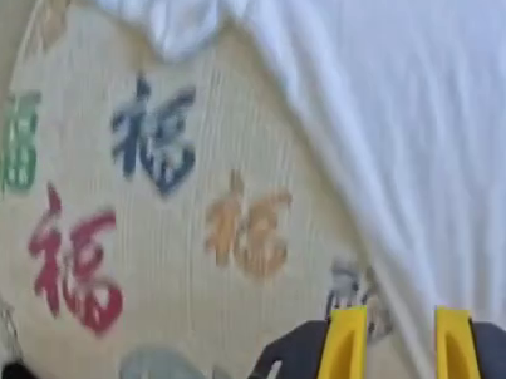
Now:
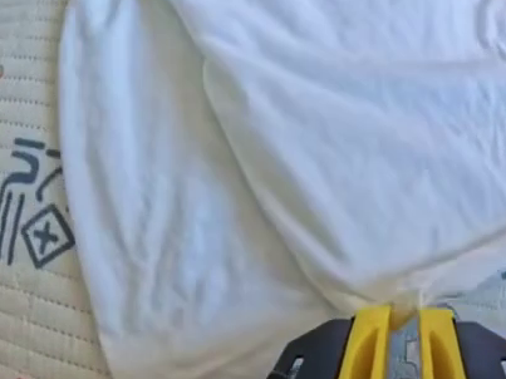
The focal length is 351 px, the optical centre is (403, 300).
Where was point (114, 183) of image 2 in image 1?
[418, 304]
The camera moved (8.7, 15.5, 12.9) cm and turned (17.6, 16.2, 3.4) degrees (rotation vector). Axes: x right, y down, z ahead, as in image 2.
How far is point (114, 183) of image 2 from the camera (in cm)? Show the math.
Same point in image 1: (418, 304)
Lens distortion: too large to triangulate
Estimated depth ≈ 14.3 cm
